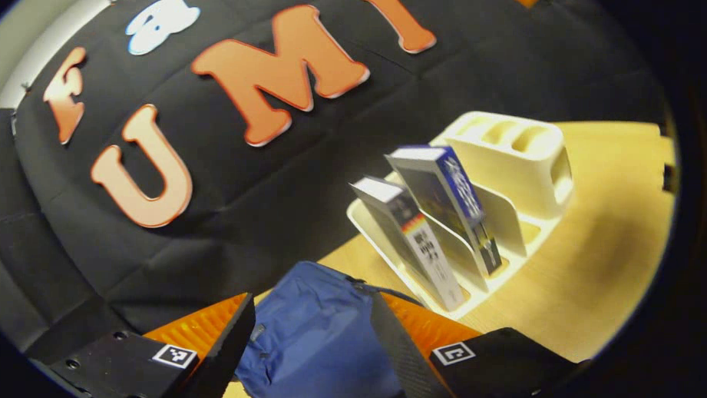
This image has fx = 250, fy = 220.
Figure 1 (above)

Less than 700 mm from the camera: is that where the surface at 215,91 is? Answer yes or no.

yes

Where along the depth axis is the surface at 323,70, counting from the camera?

545 mm, roughly.

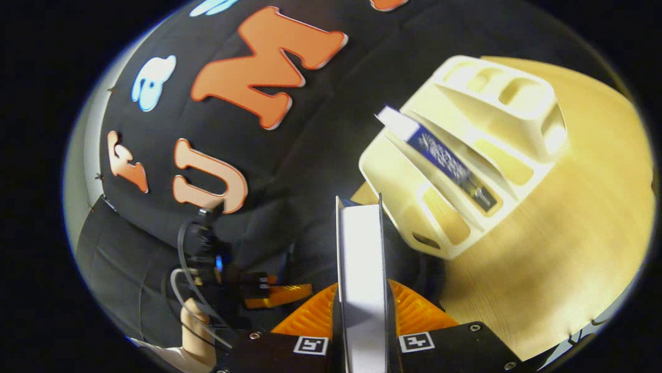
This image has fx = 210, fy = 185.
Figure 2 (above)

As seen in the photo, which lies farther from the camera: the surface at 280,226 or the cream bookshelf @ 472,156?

the surface at 280,226

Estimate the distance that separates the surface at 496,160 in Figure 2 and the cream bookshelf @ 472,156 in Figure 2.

Just about 57 mm.

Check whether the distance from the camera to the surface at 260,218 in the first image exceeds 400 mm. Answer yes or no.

yes

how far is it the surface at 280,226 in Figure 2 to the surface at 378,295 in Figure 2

Just about 696 mm.

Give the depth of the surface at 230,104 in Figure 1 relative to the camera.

498 mm or so.

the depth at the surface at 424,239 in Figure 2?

It's roughly 352 mm from the lens.

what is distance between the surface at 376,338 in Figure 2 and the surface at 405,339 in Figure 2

Just about 55 mm.

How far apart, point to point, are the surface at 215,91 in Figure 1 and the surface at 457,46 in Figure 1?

Approximately 721 mm.

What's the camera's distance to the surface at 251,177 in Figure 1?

The camera is 580 mm from the surface at 251,177 in Figure 1.

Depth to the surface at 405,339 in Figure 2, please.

Maybe 56 mm.

